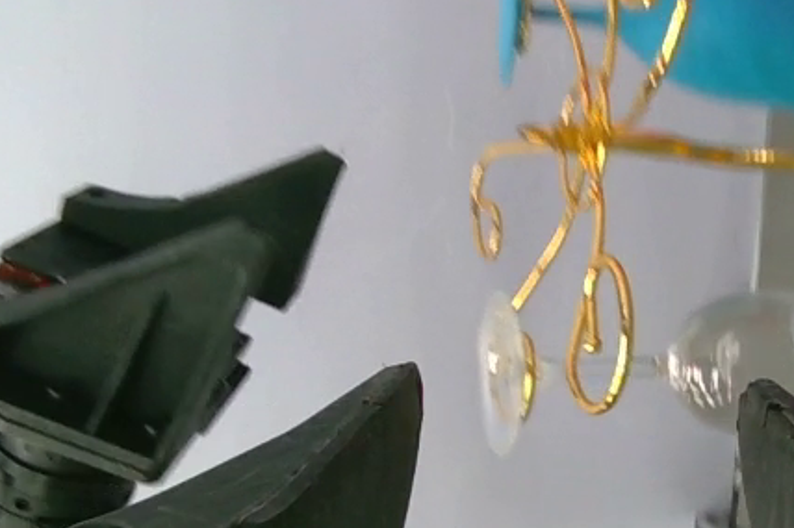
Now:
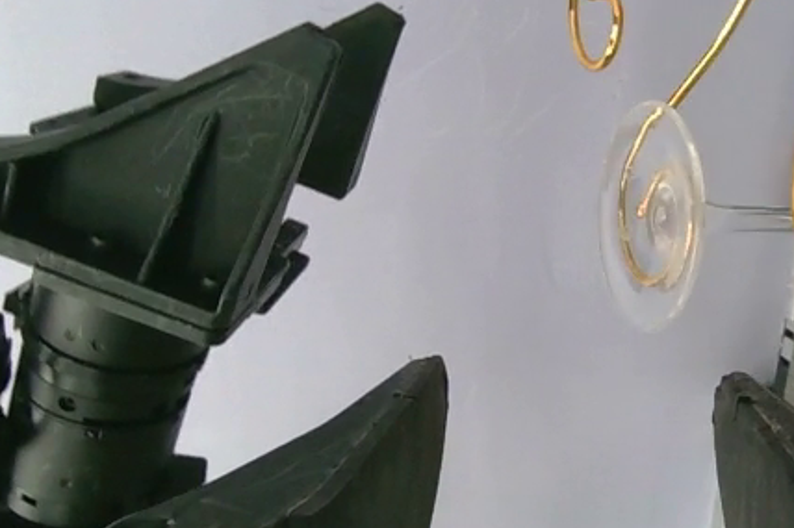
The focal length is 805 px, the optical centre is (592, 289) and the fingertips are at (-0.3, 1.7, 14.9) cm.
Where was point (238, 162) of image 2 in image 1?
[181, 329]
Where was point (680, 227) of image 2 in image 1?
[519, 377]
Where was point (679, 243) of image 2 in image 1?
[520, 389]
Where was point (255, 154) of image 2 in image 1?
[196, 323]
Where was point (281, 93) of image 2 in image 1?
[220, 277]
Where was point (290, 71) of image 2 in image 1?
[228, 260]
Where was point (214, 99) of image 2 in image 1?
[164, 280]
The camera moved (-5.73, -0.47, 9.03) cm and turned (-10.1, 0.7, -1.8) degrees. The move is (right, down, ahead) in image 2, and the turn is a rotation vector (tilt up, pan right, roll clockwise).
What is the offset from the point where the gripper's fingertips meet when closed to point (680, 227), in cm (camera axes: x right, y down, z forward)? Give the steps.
Same point in image 1: (519, 377)
Lens distortion: small
Without the rotation = (519, 377) rotated by (10.1, -0.7, 1.8) degrees = (509, 232)
Disparity in x = 509 - 680 = -171 px
Pixels from centre = 509 - 592 = -83 px
Depth = (focal length · move right - pixels from centre · move ahead) / disparity = (805 · (-5.73) - (-83) · 9.03) / (-171) = (-4612.65 - (-749.49)) / (-171) = -3863.16 / (-171) = 22.6 cm
Right of the camera = (x - centre x) · depth / focal length = (680 - 592) · 22.6 / 805 = 2.5 cm
Down from the camera = (y - centre y) · depth / focal length = (227 - 289) · 22.6 / 805 = -1.7 cm
Offset = (right, down, depth) - fingertips = (2.5, -1.7, 22.6) - (-0.3, 1.7, 14.9) = (2.8, -3.4, 7.7) cm
Would closing now pinch that exact spot? no
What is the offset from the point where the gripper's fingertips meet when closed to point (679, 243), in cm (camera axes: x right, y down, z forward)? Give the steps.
Same point in image 1: (520, 389)
Lens distortion: small
Without the rotation = (520, 389) rotated by (10.1, -0.7, 1.8) degrees = (510, 244)
Disparity in x = 510 - 679 = -169 px
Pixels from centre = 510 - 592 = -82 px
Depth = (focal length · move right - pixels from centre · move ahead) / disparity = (805 · (-5.73) - (-82) · 9.03) / (-169) = (-4612.65 - (-740.46)) / (-169) = -3872.19 / (-169) = 22.9 cm
Right of the camera = (x - centre x) · depth / focal length = (679 - 592) · 22.9 / 805 = 2.5 cm
Down from the camera = (y - centre y) · depth / focal length = (243 - 289) · 22.9 / 805 = -1.3 cm
Offset = (right, down, depth) - fingertips = (2.5, -1.3, 22.9) - (-0.3, 1.7, 14.9) = (2.8, -3.0, 8.0) cm
Would closing now pinch that exact spot? no
